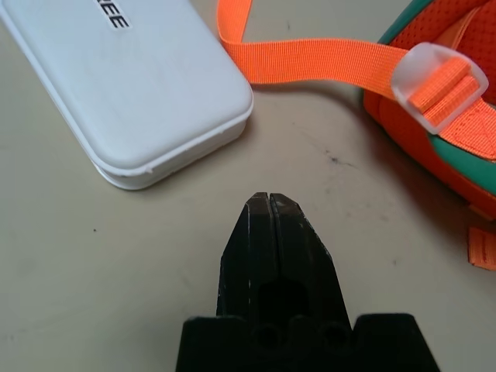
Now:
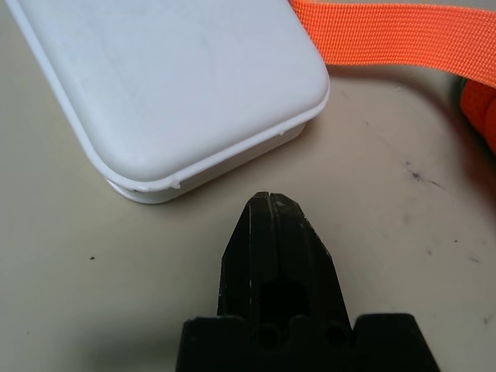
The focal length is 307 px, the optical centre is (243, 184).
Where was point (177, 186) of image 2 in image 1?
[150, 171]
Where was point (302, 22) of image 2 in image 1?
[238, 54]
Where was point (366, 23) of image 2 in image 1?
[285, 52]
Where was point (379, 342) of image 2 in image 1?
on the gripper
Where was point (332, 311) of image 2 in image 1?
on the gripper
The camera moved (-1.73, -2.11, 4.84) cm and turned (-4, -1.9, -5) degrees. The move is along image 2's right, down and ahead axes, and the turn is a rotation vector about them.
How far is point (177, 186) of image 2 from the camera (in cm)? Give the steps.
Same point in image 1: (150, 171)
Lens distortion: small
Corrected for the turn = (150, 171) rotated by (4, 1.9, 5) degrees = (163, 142)
Shift in y = 142 - 186 = -44 px
Pixels from centre = 142 - 184 = -42 px
Depth = (focal length × move down - pixels from centre × move ahead) / shift = (307 × (-2.11) - (-42) × 4.84) / (-44) = (-647.77 - (-203.28)) / (-44) = -444.49 / (-44) = 10.1 cm
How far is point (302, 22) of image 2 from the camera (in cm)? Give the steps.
Same point in image 1: (238, 54)
Lens distortion: small
Corrected for the turn = (238, 54) rotated by (4, 1.9, 5) degrees = (261, 28)
Shift in x = 261 - 302 = -41 px
Pixels from centre = 261 - 243 = 18 px
Depth = (focal length × move right - pixels from centre × move ahead) / shift = (307 × (-1.73) - 18 × 4.84) / (-41) = (-531.11 - 87.12) / (-41) = -618.23 / (-41) = 15.1 cm
